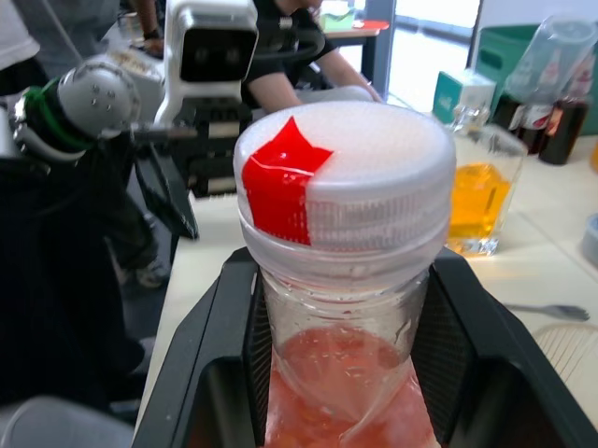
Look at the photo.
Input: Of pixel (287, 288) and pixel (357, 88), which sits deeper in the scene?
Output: Pixel (357, 88)
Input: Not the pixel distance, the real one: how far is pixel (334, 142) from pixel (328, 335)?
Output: About 0.037 m
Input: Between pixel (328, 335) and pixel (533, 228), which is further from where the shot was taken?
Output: Pixel (533, 228)
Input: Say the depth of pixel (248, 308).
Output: About 0.065 m
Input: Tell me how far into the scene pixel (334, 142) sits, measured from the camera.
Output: About 0.065 m
